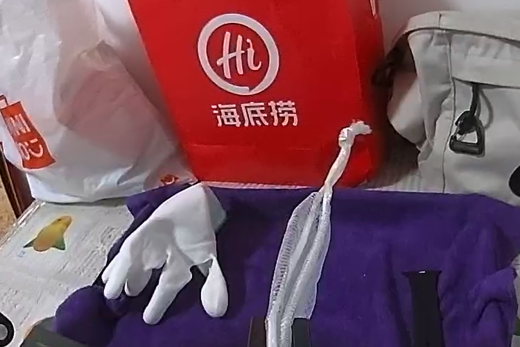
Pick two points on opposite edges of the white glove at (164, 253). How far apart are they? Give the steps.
True span ≈ 8.8 cm
Opposite edges: (115, 255), (216, 252)
Apparent span = √((216 - 115)² + (255 - 252)²) = 101 px
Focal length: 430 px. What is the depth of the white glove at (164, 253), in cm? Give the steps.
Distance from the camera = focal length · true span / apparent span = 430 · 8.8 / 101 = 37.5 cm
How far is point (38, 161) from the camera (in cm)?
46.4
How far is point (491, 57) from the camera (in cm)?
31.2
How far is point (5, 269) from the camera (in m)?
0.468
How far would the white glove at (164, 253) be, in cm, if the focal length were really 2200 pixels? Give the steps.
Distance from the camera = focal length · true span / apparent span = 2200 · 8.8 / 101 = 191.7 cm
